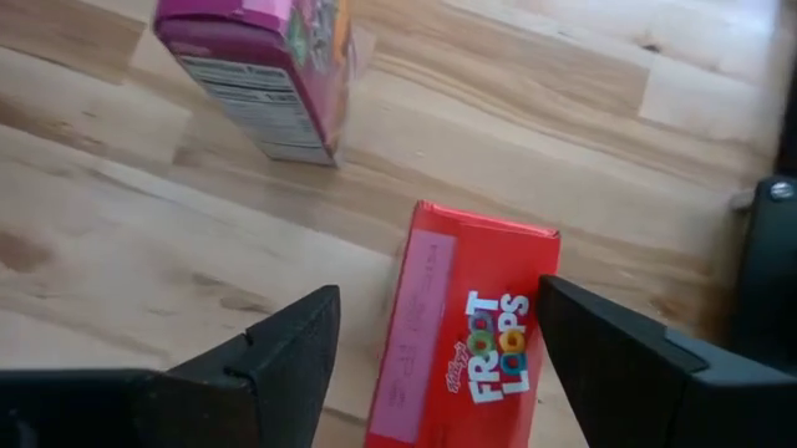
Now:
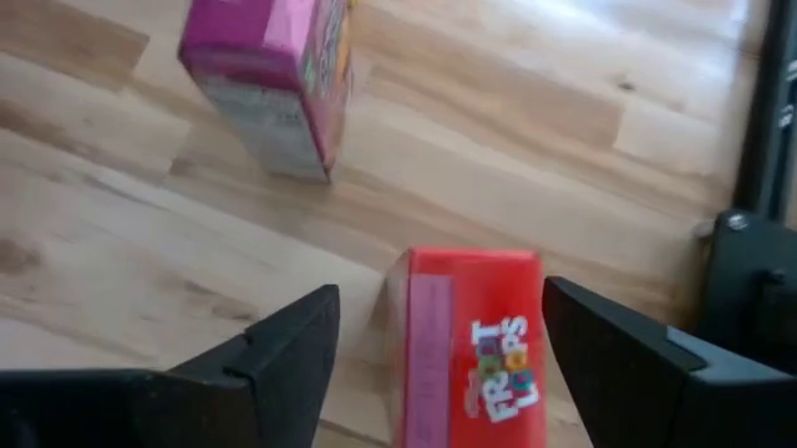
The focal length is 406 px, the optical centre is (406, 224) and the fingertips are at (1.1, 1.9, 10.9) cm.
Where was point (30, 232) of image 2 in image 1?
[41, 228]
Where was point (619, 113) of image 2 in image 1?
[644, 77]
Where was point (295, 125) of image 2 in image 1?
[289, 102]
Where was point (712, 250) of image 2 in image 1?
[752, 223]
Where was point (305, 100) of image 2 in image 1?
[296, 73]
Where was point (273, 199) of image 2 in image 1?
[278, 186]
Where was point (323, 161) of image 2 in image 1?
[324, 141]
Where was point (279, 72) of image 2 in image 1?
[263, 43]
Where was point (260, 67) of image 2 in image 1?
[242, 39]
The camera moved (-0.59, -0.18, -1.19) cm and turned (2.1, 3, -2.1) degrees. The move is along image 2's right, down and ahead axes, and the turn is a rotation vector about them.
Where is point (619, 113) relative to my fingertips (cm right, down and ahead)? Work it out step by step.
Match in image 1: (644, 77)
Lens distortion: small
Corrected for the turn = (644, 77) rotated by (-2.1, -3, 2.1) degrees = (618, 106)
Disparity in y = 106 - 113 = -7 px, too small to triangulate
Estimated depth ≈ 28.1 cm
Right of the camera ≈ 14.9 cm
Down from the camera ≈ -7.8 cm
From the fingertips = (right, down, depth) - fingertips = (14.9, -7.8, 28.1) - (1.1, 1.9, 10.9) = (13.8, -9.7, 17.2) cm
Would the fingertips close on that exact spot? no
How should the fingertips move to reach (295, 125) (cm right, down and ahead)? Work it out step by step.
Match in image 1: (289, 102)
Lens distortion: small
Corrected for the turn = (289, 102) rotated by (-2.1, -3, 2.1) degrees = (271, 112)
Disparity in x = 271 - 295 = -24 px
Pixels from centre = 271 - 406 = -135 px
Depth = (focal length × move right - pixels from centre × move ahead) / disparity = (406 × (-0.59) - (-135) × (-1.19)) / (-24) = (-239.54 - 160.65) / (-24) = -400.19 / (-24) = 16.7 cm
Right of the camera = (x - centre x) × depth / focal length = (295 - 406) × 16.7 / 406 = -4.6 cm
Down from the camera = (y - centre y) × depth / focal length = (125 - 224) × 16.7 / 406 = -4.1 cm
From the fingertips = (right, down, depth) - fingertips = (-4.6, -4.1, 16.7) - (1.1, 1.9, 10.9) = (-5.7, -6.0, 5.8) cm
Would the fingertips close on that exact spot? no
